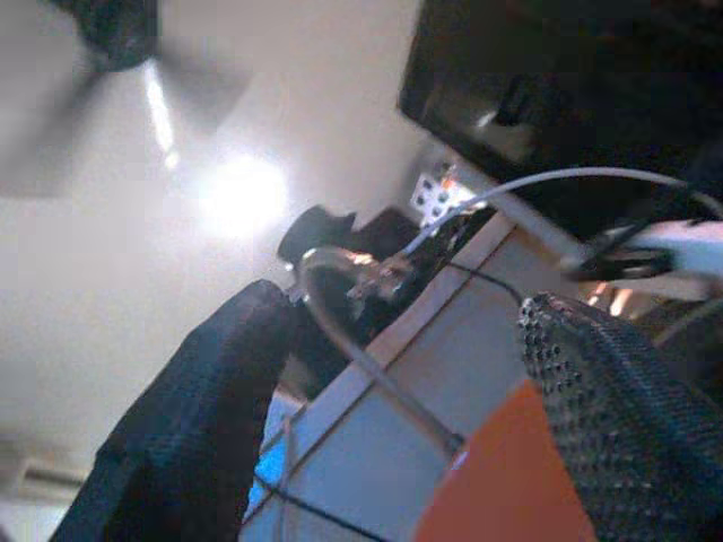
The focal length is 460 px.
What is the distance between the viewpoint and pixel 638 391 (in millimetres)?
65

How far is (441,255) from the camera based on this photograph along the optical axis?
2.280ft

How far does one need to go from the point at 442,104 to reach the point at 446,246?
0.693 feet

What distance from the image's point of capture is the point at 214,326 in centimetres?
7.9

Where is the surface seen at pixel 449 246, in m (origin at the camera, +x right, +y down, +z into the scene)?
(0.131, -0.040, 0.715)

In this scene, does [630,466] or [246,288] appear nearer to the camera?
[630,466]

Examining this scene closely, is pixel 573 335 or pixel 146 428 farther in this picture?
pixel 573 335

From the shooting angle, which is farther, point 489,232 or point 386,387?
point 489,232

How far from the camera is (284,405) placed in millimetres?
536

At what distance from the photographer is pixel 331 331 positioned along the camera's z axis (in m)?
0.565

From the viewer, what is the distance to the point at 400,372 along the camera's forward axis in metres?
0.618

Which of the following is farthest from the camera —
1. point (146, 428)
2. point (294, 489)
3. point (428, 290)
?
point (428, 290)

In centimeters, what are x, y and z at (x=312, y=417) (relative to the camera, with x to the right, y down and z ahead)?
(-6.5, 17.6, 55.2)

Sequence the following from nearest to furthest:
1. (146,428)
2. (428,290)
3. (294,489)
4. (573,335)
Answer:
(146,428) < (573,335) < (294,489) < (428,290)

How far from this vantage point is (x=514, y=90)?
57.2cm

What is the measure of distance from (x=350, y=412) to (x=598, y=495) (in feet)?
1.734

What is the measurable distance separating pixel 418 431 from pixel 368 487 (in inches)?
3.56

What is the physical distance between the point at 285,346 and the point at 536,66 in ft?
1.819

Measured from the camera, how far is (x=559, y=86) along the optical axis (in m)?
0.529

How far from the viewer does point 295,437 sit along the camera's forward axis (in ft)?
1.762

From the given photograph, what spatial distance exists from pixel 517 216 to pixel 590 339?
63.9 cm

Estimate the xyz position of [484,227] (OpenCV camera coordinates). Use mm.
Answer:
(194, -73, 746)

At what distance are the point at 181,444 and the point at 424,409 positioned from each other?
54.3 cm
